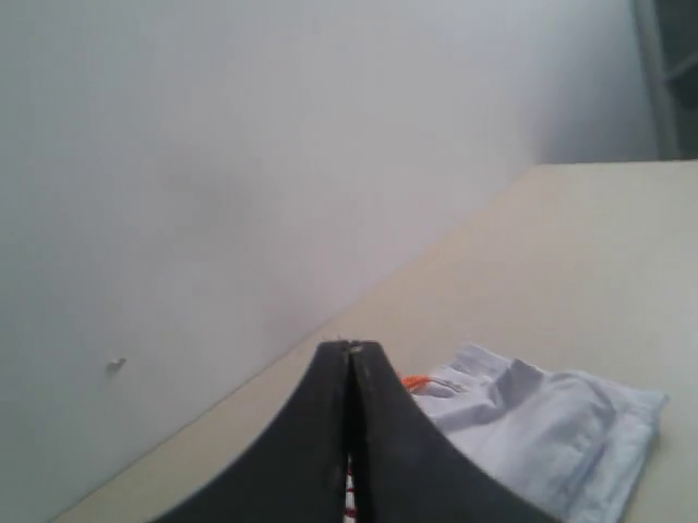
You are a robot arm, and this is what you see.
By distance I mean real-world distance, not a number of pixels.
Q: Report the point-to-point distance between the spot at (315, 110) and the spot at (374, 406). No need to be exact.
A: 68 centimetres
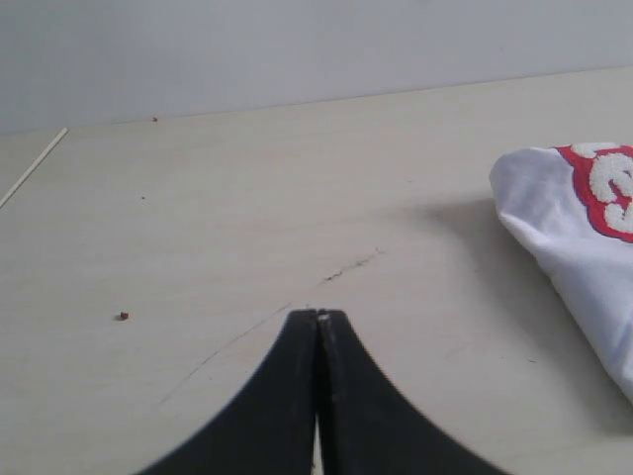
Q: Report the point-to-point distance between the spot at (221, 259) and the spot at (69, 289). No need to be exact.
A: 12 centimetres
